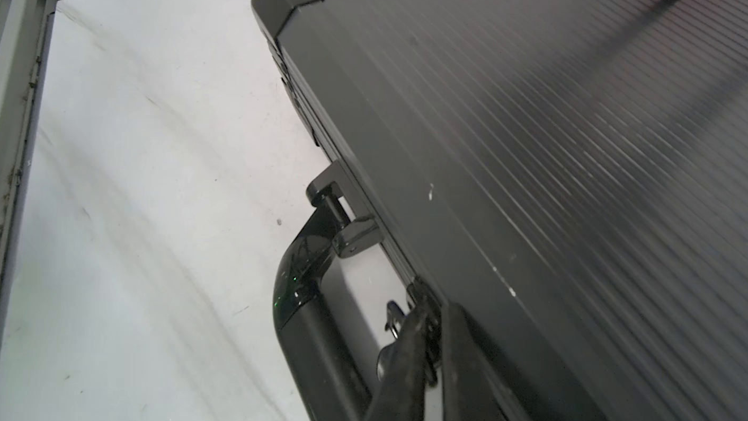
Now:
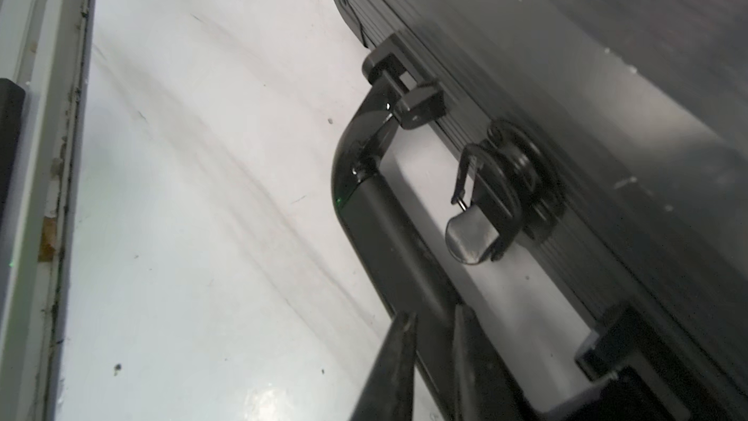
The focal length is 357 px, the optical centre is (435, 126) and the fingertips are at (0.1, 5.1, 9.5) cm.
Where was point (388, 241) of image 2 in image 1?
[324, 371]
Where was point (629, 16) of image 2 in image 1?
[514, 227]
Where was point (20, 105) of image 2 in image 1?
out of view
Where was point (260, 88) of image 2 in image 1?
[210, 184]
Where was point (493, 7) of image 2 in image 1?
[408, 197]
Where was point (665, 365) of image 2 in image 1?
out of view
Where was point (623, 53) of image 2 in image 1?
[506, 274]
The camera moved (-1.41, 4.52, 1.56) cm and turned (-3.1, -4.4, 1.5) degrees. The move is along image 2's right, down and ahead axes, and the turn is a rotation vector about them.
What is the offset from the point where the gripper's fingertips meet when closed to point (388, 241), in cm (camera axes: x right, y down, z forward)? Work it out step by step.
In image 1: (324, 371)
Lens distortion: small
With the camera's turn undone = (324, 371) rotated by (3.1, 4.4, -1.5) degrees = (362, 342)
Parallax in y = 342 - 241 = 101 px
Pixels from centre = 342 - 126 = 216 px
Depth = (focal length × move down - pixels from centre × move ahead) / parallax = (357 × 4.52 - 216 × 1.56) / 101 = (1613.64 - 336.96) / 101 = 1276.68 / 101 = 12.6 cm
Right of the camera ≈ -1.6 cm
Down from the camera ≈ 3.8 cm
From the fingertips = (right, down, depth) - fingertips = (-1.6, 3.8, 12.6) - (0.1, 5.1, 9.5) = (-1.7, -1.3, 3.1) cm
Between the fingers? no
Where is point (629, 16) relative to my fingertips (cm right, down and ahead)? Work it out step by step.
In image 1: (514, 227)
Lens distortion: small
With the camera's turn undone = (514, 227) rotated by (3.1, 4.4, -1.5) degrees = (544, 206)
Parallax in y = 206 - 16 = 190 px
Pixels from centre = 206 - 126 = 80 px
Depth = (focal length × move down - pixels from centre × move ahead) / parallax = (357 × 4.52 - 80 × 1.56) / 190 = (1613.64 - 124.8) / 190 = 1488.84 / 190 = 7.8 cm
Right of the camera ≈ 4.3 cm
Down from the camera ≈ -2.2 cm
From the fingertips = (right, down, depth) - fingertips = (4.3, -2.2, 7.8) - (0.1, 5.1, 9.5) = (4.2, -7.3, -1.7) cm
Between the fingers? no
